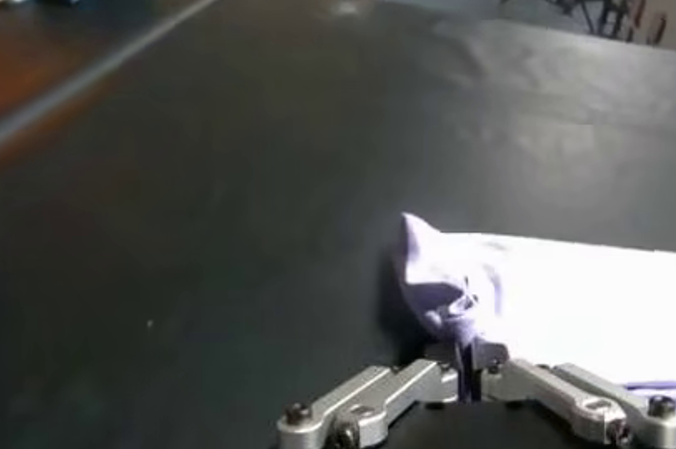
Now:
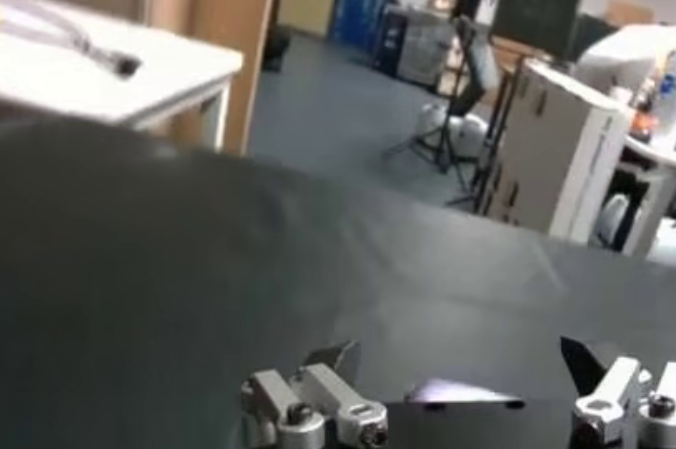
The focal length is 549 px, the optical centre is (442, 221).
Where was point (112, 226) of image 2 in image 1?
[332, 81]
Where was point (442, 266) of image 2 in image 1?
[644, 100]
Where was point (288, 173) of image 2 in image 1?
[465, 17]
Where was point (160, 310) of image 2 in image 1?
[403, 153]
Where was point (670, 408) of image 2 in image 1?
on the gripper
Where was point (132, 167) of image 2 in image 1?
[325, 24]
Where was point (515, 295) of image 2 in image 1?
out of view
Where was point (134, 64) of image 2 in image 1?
out of view
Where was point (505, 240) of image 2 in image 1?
out of view
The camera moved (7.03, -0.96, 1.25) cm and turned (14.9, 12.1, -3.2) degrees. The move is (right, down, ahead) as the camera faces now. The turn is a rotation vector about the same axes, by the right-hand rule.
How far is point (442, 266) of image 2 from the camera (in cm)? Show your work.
Match in image 1: (644, 100)
Lens distortion: small
Corrected for the turn = (644, 100) rotated by (-14.9, -12.1, 3.2) degrees = (519, 255)
Shift in x = 519 - 442 = 77 px
Pixels from centre = 519 - 442 = 77 px
Depth = (focal length * move right - pixels from centre * move ahead) / shift = (549 * 7.03 - 77 * 1.25) / 77 = (3859.47 - 96.25) / 77 = 3763.22 / 77 = 48.9 cm
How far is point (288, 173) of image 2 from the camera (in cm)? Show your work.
Match in image 1: (465, 17)
Lens distortion: small
Corrected for the turn = (465, 17) rotated by (-14.9, -12.1, 3.2) degrees = (357, 166)
Shift in x = 357 - 288 = 69 px
Pixels from centre = 357 - 442 = -85 px
Depth = (focal length * move right - pixels from centre * move ahead) / shift = (549 * 7.03 - (-85) * 1.25) / 69 = (3859.47 - (-106.25)) / 69 = 3965.72 / 69 = 57.5 cm
